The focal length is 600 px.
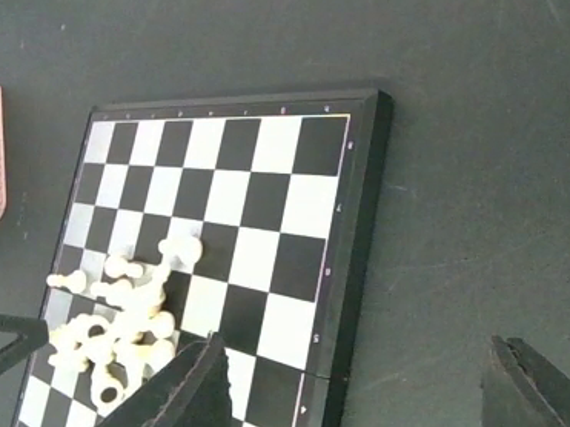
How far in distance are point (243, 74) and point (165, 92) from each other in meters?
0.084

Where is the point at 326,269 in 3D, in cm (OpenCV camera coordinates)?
(2.0, 2.7, 29.5)

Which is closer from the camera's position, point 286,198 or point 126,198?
point 286,198

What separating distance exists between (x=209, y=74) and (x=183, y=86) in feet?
0.089

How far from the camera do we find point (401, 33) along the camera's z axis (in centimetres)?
30.9

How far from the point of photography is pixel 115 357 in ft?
1.273

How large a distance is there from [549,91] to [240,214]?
0.176m

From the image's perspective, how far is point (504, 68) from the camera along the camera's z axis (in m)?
0.265

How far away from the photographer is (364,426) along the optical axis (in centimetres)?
28.2

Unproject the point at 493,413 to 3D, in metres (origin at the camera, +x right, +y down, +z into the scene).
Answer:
(0.030, 0.029, 0.087)

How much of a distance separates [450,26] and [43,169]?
1.319ft

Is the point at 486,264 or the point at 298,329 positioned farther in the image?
the point at 298,329

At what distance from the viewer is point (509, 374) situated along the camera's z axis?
0.078m

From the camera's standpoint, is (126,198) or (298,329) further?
(126,198)

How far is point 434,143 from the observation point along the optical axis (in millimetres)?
283

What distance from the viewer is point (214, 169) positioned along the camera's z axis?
366 millimetres

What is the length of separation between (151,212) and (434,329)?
20.9 centimetres

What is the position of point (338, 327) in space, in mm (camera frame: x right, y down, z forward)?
(26, 53, 286)

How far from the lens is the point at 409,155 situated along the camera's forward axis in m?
0.292

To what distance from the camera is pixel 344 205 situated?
29.4 centimetres

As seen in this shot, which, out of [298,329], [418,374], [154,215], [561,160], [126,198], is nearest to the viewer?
[561,160]

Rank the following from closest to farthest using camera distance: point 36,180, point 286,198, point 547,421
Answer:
point 547,421
point 286,198
point 36,180

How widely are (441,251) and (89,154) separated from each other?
305 millimetres
